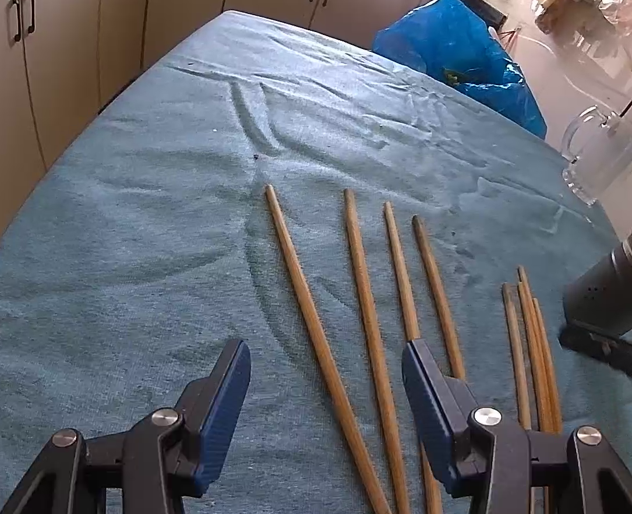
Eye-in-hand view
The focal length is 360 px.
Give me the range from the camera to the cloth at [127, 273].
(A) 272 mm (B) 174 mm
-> (B) 174 mm
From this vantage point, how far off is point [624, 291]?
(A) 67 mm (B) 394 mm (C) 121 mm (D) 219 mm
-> (D) 219 mm
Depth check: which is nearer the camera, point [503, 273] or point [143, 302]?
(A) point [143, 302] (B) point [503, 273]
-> (A) point [143, 302]
